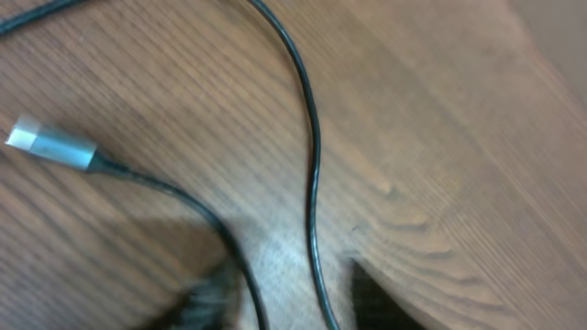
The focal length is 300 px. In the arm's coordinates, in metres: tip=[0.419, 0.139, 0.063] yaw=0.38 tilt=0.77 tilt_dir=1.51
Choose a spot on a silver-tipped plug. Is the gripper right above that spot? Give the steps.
Silver-tipped plug: pixel (41, 140)
Spot straight below the gripper: (240, 255)
Error right in the image ~ -0.095 m
Error up in the image ~ 0.051 m
Image right, in the arm's axes = (cos(yaw), sin(yaw)) = (cos(0.38), sin(0.38)) = (0.929, 0.371)
Image up, in the arm's axes = (-sin(yaw), cos(yaw)) = (-0.371, 0.929)
Move = error right * image right + error up * image up = -0.095 * (0.929, 0.371) + 0.051 * (-0.371, 0.929) = (-0.107, 0.012) m
Goal = tip + move = (0.419, 0.139) + (-0.107, 0.012) = (0.312, 0.151) m
Length of the move = sqrt((-0.107)**2 + 0.012**2) = 0.108 m
Lined up (within 0.02 m)? 0.108 >= 0.02, so no
